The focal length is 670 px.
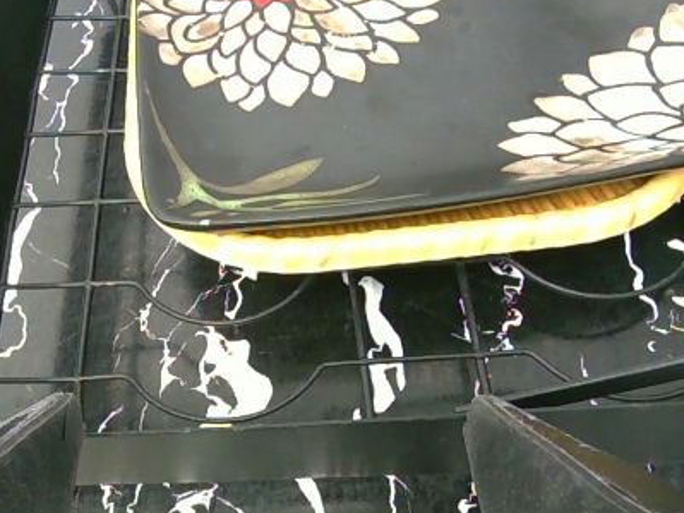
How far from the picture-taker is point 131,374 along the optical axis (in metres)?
0.233

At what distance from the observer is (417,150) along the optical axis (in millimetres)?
229

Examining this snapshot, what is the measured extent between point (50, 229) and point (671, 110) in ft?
0.761

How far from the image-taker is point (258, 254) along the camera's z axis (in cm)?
20.4

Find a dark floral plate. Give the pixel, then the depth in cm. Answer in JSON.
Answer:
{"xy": [410, 45], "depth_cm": 26.0}

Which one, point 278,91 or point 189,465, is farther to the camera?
point 278,91

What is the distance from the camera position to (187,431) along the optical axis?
0.156 m

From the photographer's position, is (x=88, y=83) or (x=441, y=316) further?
(x=88, y=83)

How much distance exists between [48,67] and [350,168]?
7.48 inches

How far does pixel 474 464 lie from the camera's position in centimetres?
14.5

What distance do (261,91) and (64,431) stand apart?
6.00 inches

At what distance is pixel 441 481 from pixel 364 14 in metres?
0.177

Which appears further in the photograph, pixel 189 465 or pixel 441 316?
pixel 441 316

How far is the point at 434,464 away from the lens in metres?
0.186

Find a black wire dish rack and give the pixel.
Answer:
(240, 446)

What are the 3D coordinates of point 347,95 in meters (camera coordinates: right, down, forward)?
(0.001, -0.057, 0.246)

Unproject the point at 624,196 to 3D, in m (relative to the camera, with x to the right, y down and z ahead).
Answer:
(0.086, -0.018, 0.216)

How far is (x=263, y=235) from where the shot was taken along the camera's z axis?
205mm

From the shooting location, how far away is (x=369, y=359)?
0.228 meters
